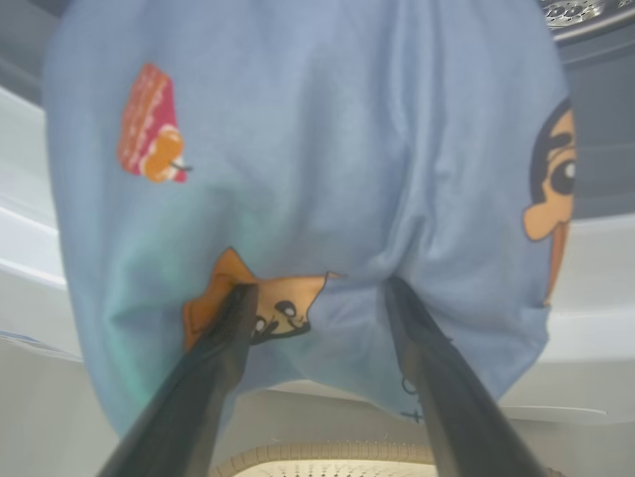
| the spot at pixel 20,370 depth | 328 mm |
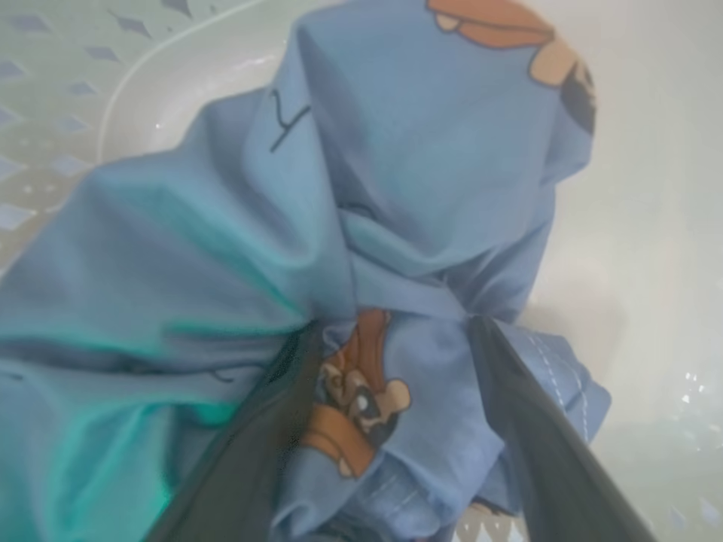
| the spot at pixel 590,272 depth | 103 mm |
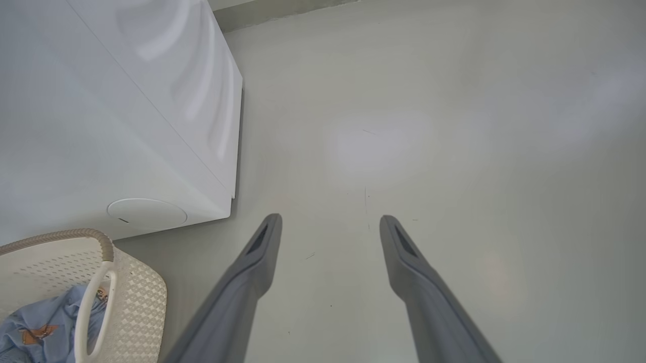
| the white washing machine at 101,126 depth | 227 mm |
